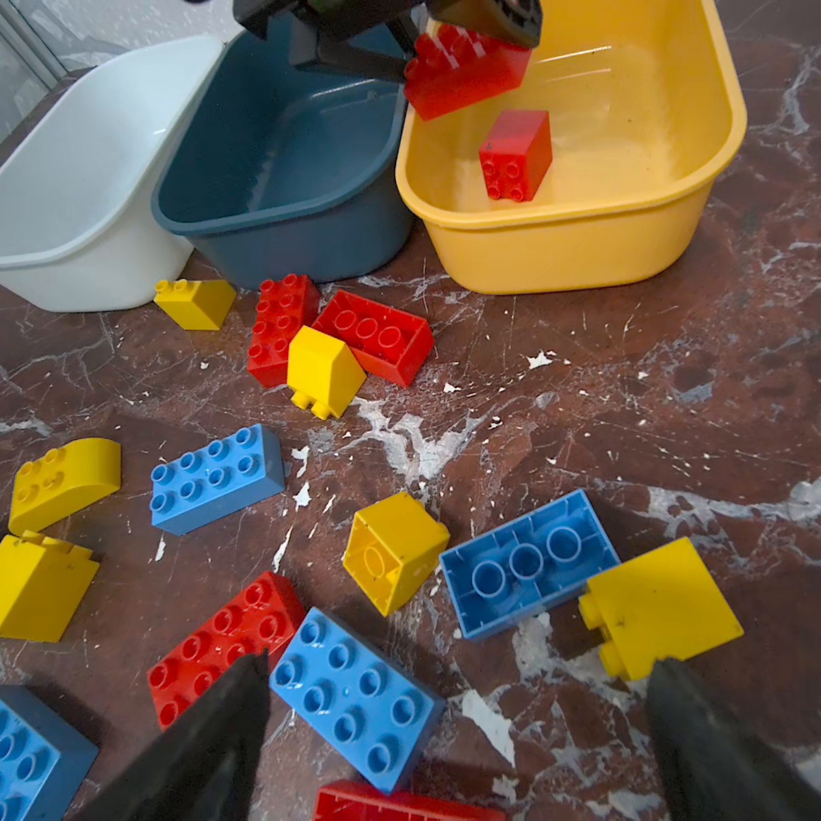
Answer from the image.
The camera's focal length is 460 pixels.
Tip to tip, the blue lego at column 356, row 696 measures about 0.065 m.
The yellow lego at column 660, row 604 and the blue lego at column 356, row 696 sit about 0.116 m from each other.
